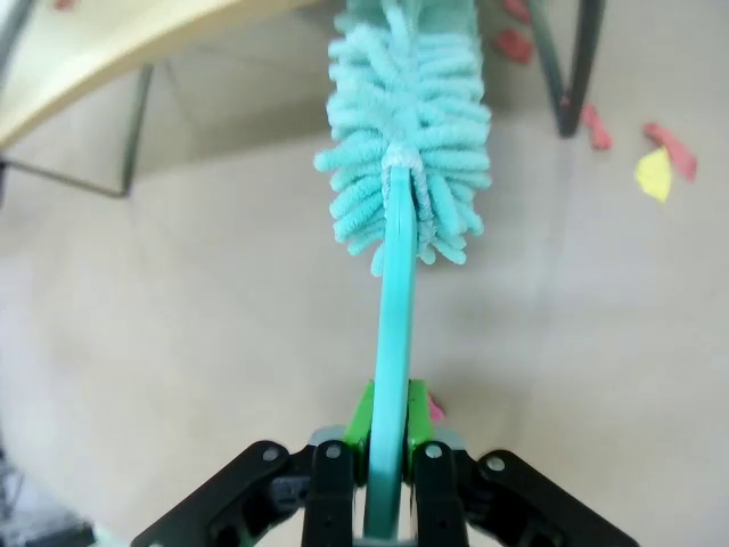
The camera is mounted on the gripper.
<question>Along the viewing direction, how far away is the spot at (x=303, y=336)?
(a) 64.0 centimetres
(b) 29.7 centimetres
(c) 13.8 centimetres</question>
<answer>(b) 29.7 centimetres</answer>
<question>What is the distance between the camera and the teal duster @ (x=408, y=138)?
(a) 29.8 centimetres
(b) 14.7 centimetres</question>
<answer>(b) 14.7 centimetres</answer>
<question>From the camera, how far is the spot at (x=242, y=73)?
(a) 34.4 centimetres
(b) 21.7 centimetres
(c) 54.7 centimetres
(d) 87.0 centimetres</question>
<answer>(a) 34.4 centimetres</answer>
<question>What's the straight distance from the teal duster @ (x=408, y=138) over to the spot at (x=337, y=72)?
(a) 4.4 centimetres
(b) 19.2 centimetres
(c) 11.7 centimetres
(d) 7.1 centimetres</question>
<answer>(a) 4.4 centimetres</answer>
